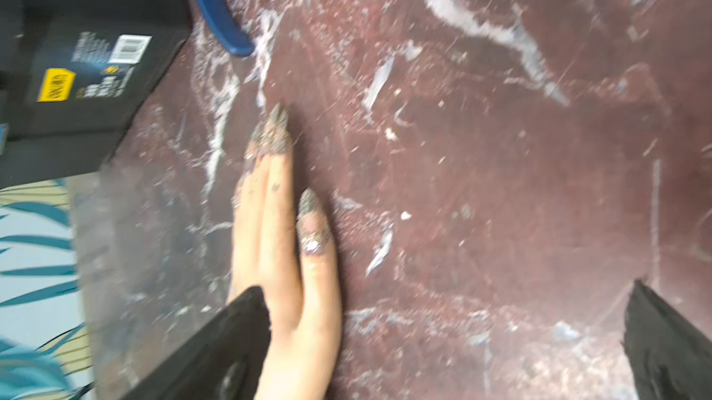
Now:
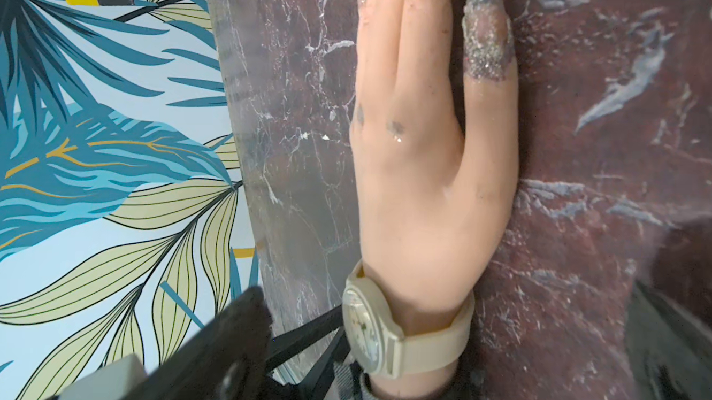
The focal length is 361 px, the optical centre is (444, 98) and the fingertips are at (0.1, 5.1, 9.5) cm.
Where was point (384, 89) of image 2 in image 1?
[252, 270]
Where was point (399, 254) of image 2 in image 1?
[266, 387]
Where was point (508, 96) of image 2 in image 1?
[328, 262]
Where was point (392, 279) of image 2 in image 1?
out of view
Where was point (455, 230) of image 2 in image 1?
[303, 359]
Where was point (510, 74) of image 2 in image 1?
[328, 248]
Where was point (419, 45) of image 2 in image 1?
[273, 240]
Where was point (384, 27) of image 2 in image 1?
[251, 228]
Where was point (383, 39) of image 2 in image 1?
[250, 236]
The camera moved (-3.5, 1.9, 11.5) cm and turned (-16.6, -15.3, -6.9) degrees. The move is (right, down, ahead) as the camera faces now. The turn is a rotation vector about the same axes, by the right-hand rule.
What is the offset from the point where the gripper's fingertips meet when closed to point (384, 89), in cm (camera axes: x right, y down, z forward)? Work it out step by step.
In image 1: (252, 270)
Lens distortion: small, but non-square pixels can throw off triangulation
Depth by eye ≈ 13.3 cm
Right of the camera = (x − centre x) × depth ÷ focal length = (384 − 444) × 13.3 ÷ 361 = -2.2 cm
Down from the camera = (y − centre y) × depth ÷ focal length = (89 − 98) × 13.3 ÷ 361 = -0.3 cm
Offset = (right, down, depth) − fingertips = (-2.2, -0.3, 13.3) − (0.1, 5.1, 9.5) = (-2.3, -5.4, 3.8) cm
Between the fingers? no
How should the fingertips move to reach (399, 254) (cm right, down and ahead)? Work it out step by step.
In image 1: (266, 387)
Lens distortion: small, but non-square pixels can throw off triangulation
Depth by eye ≈ 13.6 cm
Right of the camera ≈ -1.7 cm
Down from the camera ≈ 5.5 cm
Offset = (right, down, depth) − fingertips = (-1.7, 5.5, 13.6) − (0.1, 5.1, 9.5) = (-1.8, 0.4, 4.1) cm
Between the fingers? no
